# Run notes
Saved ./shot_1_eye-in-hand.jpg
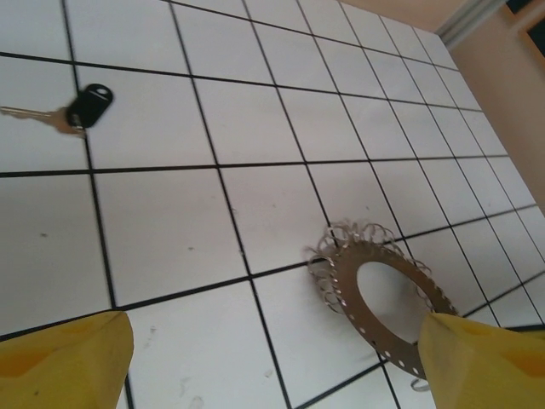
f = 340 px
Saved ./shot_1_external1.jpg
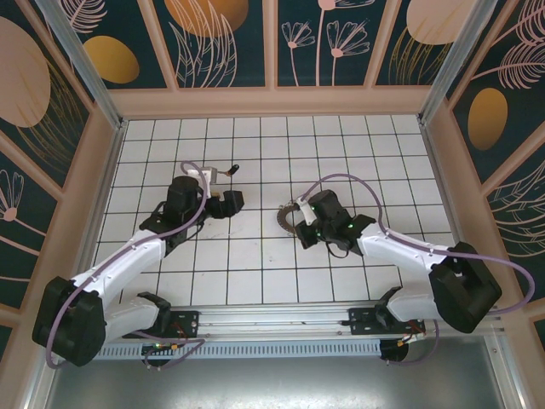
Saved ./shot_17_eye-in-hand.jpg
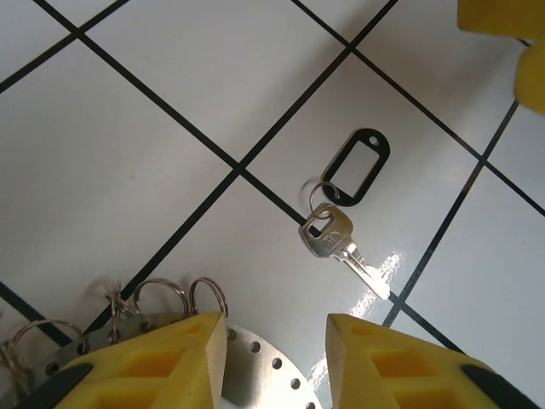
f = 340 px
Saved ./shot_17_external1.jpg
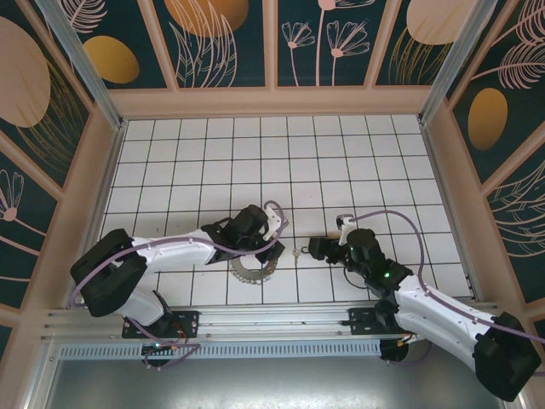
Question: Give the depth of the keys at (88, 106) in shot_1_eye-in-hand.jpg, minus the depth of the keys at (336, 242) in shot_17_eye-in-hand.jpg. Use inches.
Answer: 3.8 inches.

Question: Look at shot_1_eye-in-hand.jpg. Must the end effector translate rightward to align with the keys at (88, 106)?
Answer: No.

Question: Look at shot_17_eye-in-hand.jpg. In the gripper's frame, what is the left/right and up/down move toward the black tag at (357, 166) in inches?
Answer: Right by 1.7 inches; up by 0.5 inches.

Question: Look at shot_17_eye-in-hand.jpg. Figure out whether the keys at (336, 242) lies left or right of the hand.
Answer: Right.

